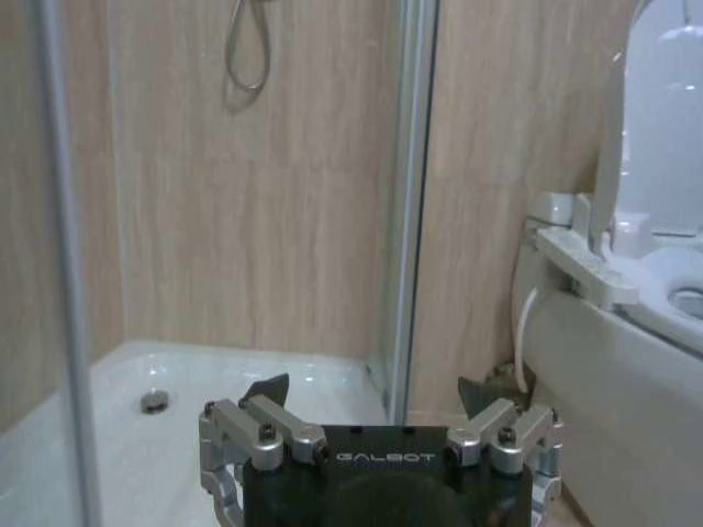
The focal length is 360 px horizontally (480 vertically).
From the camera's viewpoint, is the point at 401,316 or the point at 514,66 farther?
the point at 514,66

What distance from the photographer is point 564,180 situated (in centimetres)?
109.5

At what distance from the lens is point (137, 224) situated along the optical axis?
1046 mm

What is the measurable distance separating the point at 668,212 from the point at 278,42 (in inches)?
40.34

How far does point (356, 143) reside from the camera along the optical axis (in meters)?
1.049

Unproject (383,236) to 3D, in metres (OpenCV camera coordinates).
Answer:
(0.069, -0.062, 1.007)

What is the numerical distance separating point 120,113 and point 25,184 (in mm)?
315

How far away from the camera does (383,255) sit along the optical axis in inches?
39.13

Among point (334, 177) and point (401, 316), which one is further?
point (334, 177)

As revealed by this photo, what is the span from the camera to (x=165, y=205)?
1.045 metres

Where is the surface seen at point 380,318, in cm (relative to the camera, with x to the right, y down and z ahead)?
(6.3, 11.6, 106.1)

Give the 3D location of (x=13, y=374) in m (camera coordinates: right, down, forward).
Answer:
(-0.726, 0.172, 0.747)

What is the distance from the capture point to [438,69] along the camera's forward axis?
3.400 feet

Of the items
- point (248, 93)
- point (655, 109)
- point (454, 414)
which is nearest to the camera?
point (655, 109)

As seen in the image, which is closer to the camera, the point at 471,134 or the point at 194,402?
the point at 194,402

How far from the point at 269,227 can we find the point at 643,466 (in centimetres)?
97.8

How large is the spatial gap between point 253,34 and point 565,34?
89.4 centimetres

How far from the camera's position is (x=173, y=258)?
3.499 feet

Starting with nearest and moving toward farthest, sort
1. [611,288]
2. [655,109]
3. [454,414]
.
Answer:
[611,288] < [655,109] < [454,414]

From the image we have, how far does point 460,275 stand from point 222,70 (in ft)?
2.728

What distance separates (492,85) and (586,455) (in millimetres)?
777

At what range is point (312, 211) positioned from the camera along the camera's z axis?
106.9cm

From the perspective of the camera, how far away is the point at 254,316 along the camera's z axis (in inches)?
43.40
